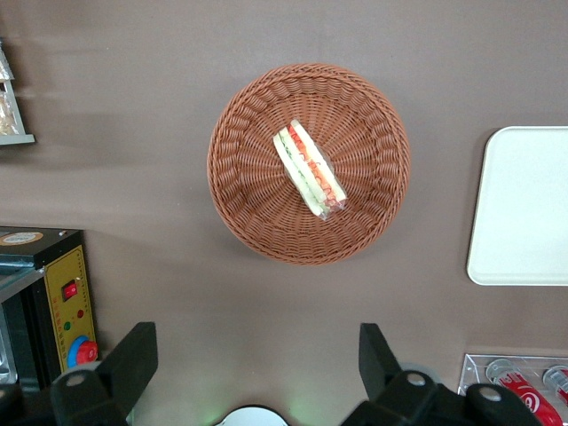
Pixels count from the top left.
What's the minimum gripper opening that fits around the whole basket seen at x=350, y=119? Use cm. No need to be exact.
My estimate is 29 centimeters.
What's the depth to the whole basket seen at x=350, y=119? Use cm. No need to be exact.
51 centimeters from the camera.
